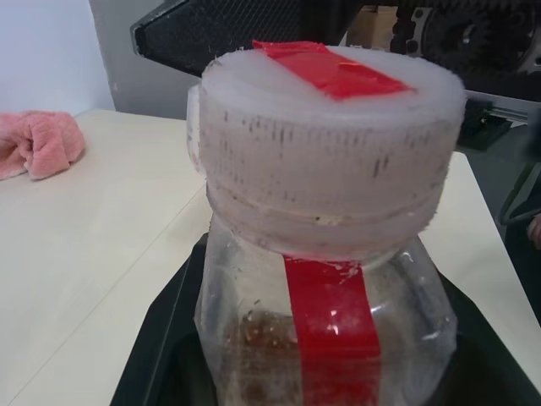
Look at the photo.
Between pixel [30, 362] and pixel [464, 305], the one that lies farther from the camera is pixel [30, 362].
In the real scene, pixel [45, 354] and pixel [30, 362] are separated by 0.4 in, point to point.
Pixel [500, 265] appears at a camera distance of 14.4 in.
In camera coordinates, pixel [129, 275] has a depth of 13.7 in.
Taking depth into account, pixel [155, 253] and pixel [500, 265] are 14.9 in apart.
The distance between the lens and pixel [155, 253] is 14.8 in.
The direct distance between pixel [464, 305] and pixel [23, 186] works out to 23.6 in.
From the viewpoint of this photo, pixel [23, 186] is 19.4 in away.
